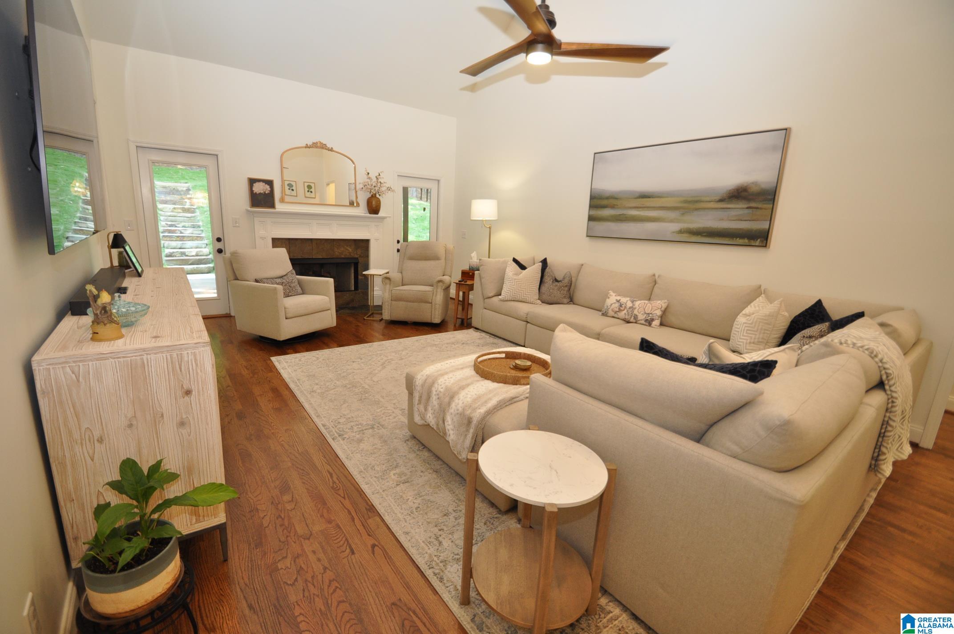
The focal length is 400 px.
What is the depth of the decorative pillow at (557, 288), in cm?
472.8
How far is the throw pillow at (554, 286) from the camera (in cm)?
472.8
